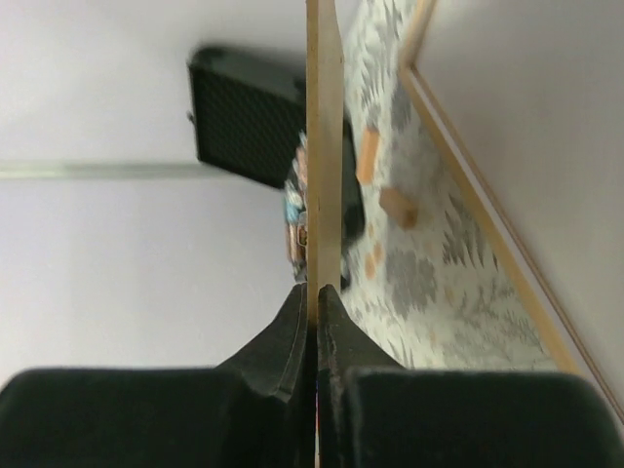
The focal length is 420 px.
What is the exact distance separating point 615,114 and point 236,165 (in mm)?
758

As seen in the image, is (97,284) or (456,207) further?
(97,284)

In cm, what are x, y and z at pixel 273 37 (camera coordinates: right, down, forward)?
(-6.0, -30.6, 65.9)

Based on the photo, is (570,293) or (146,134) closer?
(570,293)

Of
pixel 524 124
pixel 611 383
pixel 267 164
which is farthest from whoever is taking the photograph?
pixel 267 164

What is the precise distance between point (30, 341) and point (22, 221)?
264 millimetres

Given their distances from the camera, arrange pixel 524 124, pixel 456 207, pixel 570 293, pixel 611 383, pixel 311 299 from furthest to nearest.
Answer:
pixel 456 207 → pixel 524 124 → pixel 570 293 → pixel 611 383 → pixel 311 299

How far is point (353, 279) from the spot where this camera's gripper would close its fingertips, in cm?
54.4

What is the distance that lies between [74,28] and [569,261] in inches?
26.85

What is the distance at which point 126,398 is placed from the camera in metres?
0.032

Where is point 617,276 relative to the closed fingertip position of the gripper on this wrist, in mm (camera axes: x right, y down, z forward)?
(171, 4, 83)

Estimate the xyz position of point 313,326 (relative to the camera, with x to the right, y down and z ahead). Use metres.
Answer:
(0.000, 0.022, 0.102)

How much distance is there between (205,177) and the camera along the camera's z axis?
1.048 metres

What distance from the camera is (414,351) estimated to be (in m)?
0.481

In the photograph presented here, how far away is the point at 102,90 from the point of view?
0.740 meters

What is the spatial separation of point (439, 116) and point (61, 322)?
2.844 feet

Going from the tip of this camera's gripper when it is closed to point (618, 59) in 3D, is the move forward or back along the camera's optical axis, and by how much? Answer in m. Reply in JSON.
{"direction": "forward", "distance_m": 0.077}

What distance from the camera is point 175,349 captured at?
921 millimetres

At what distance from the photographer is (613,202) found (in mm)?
233

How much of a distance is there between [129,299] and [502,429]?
1.000m

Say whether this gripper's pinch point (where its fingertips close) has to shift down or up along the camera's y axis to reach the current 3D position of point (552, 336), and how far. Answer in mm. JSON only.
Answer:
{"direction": "down", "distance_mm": 45}

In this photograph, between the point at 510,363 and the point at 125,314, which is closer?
the point at 510,363

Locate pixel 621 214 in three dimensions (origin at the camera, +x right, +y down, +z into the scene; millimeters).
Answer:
(170, -10, 228)

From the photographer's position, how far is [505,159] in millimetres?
315

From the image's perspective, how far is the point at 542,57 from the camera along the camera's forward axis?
278mm

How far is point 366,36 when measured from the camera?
590 mm

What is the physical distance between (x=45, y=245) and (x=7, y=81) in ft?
1.202
